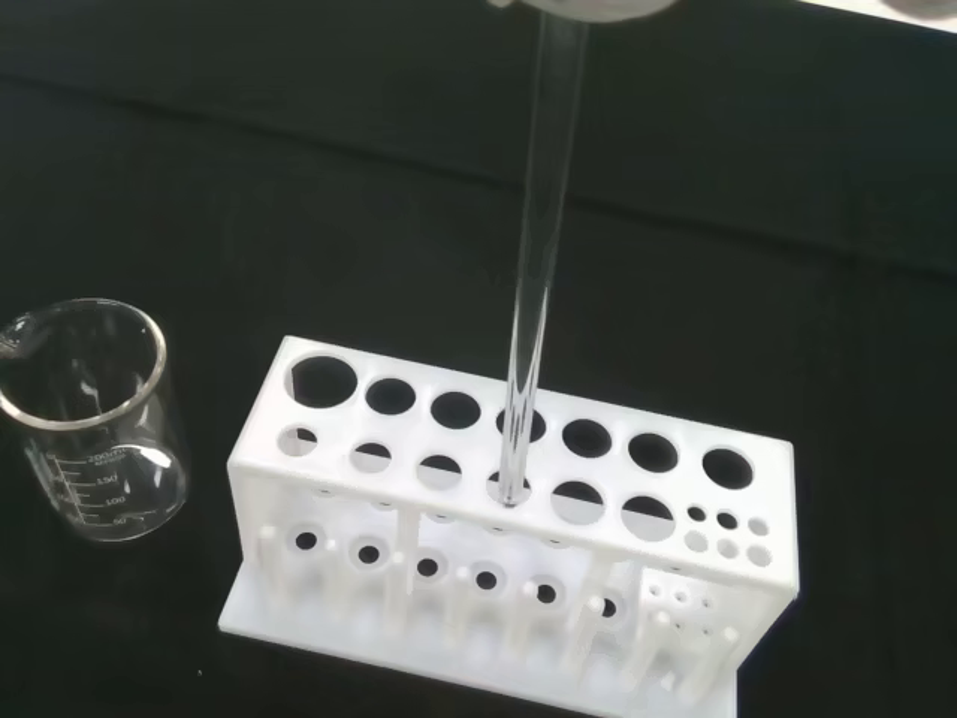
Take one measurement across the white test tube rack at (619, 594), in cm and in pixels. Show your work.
Physical size ≈ 22.5 cm
Edges: (231, 480), (791, 599)
Apparent size = √((791 − 231)² + (599 − 480)²) = 573 px
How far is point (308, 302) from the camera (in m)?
0.534
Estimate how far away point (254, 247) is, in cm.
55.8
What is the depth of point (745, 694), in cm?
41.1
